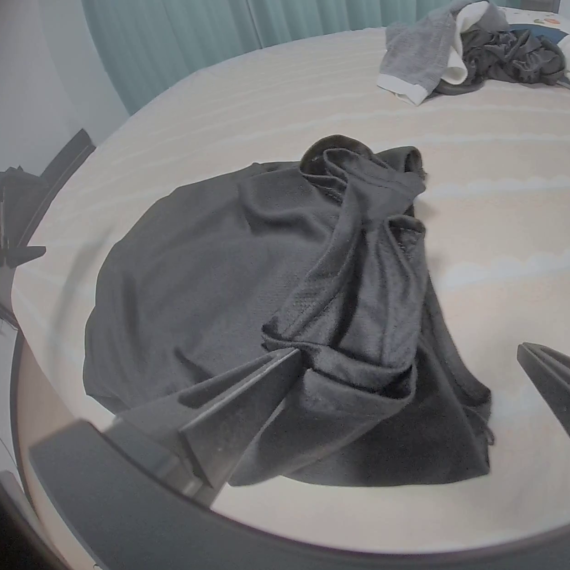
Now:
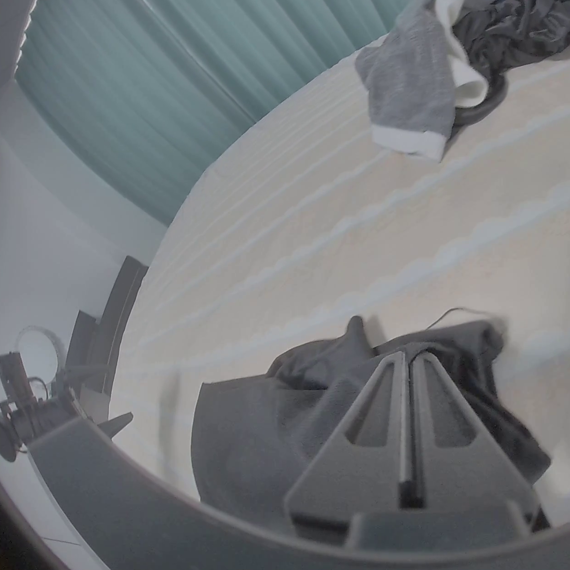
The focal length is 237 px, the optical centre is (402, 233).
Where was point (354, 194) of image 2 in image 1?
[350, 105]
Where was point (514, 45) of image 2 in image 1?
[499, 64]
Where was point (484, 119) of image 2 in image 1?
[457, 95]
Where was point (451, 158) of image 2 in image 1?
[425, 106]
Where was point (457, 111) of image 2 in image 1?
[441, 82]
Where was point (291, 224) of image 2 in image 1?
[290, 111]
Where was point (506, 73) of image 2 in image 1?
[486, 80]
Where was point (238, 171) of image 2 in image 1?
[240, 76]
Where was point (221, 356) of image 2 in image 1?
[187, 183]
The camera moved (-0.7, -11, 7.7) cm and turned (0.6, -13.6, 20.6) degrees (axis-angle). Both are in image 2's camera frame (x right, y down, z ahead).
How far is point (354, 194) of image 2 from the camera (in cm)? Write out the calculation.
Match in image 1: (350, 105)
Lens distortion: too large to triangulate
Depth ≈ 24.1 cm
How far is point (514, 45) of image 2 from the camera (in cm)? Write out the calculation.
Match in image 1: (499, 64)
Lens distortion: too large to triangulate
Depth ≈ 22.6 cm
